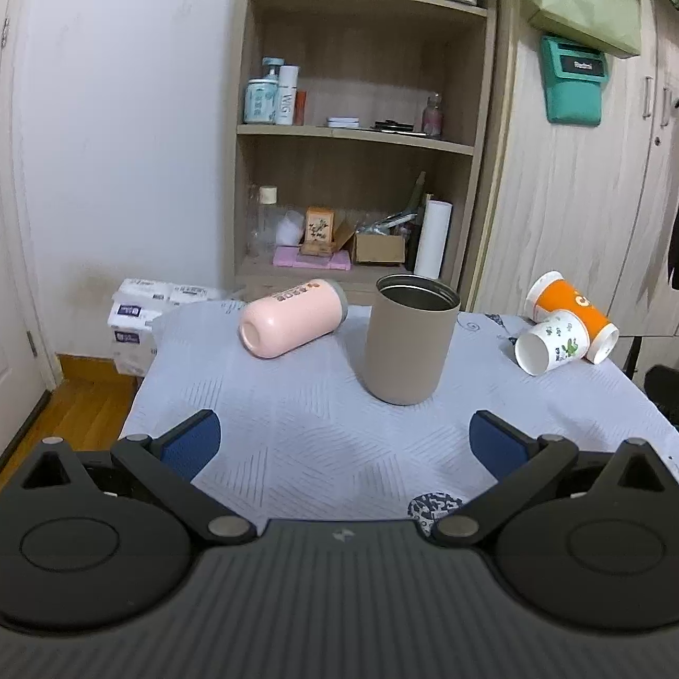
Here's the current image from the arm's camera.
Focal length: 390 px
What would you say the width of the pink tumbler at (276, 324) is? approximately 5.8cm
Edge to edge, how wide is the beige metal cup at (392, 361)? approximately 7.1cm
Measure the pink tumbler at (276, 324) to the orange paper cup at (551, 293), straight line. approximately 37.5cm
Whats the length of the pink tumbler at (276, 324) approximately 12.0cm
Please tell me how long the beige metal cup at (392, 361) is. approximately 11.7cm
